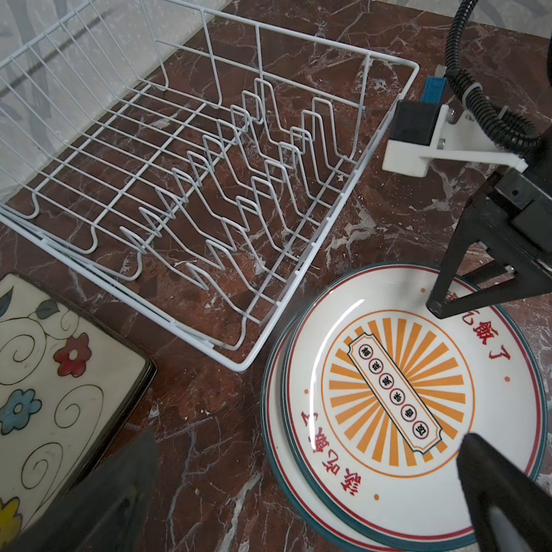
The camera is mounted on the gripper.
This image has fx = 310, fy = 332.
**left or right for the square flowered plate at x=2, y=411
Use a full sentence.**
Relative to the gripper, the square flowered plate at x=2, y=411 is on the left.

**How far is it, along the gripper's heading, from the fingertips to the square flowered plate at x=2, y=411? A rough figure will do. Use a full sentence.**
Looking down the gripper's axis, the fingertips are behind the square flowered plate at x=2, y=411 by 14 cm.

